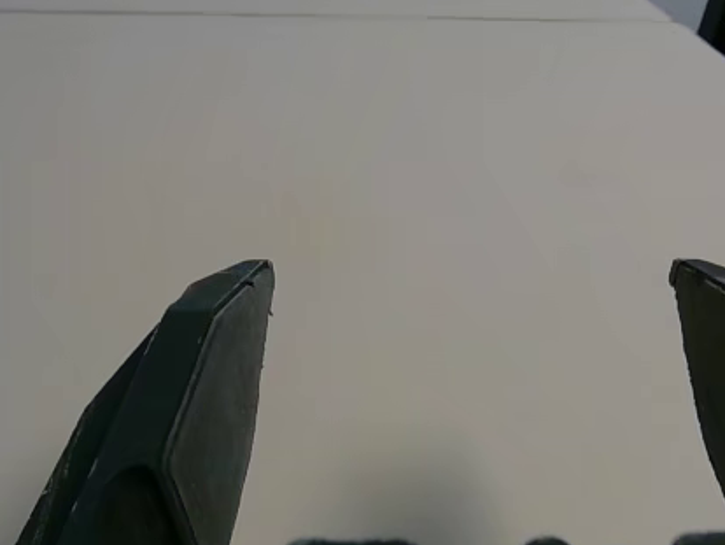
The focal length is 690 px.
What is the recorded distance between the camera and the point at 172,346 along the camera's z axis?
3.65 inches

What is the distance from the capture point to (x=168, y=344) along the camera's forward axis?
9.3 cm

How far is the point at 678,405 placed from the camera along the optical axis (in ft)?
0.664

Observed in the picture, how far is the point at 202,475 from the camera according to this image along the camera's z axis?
8.8cm

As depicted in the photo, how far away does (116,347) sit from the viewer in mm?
216

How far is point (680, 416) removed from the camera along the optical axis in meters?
0.199

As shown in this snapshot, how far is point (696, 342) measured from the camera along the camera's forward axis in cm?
11.3

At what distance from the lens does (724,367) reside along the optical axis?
0.102 metres
